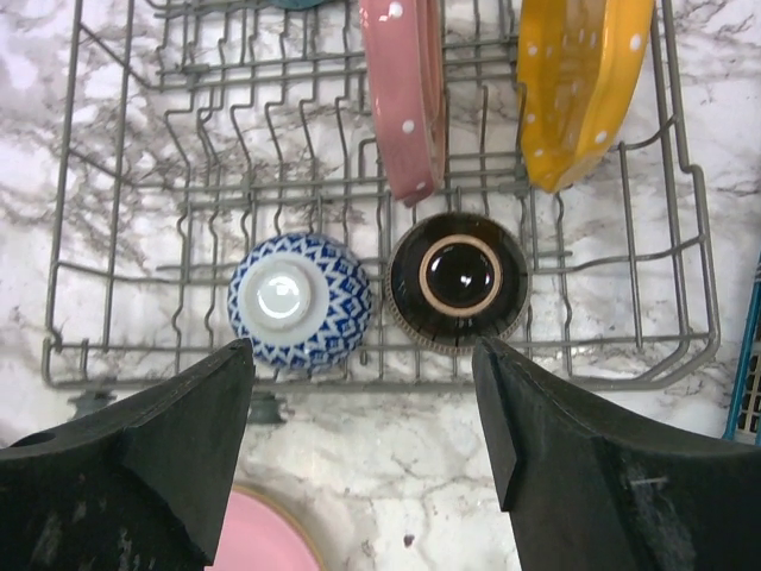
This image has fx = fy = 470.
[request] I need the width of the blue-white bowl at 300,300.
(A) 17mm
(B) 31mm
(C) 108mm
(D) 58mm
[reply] (C)
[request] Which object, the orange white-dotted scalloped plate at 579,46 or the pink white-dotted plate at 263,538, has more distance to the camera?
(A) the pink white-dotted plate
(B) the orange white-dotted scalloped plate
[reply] (A)
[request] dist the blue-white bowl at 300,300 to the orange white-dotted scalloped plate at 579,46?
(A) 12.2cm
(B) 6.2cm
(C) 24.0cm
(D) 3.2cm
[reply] (C)
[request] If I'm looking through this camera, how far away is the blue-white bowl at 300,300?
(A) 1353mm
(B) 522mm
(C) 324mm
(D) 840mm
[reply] (C)
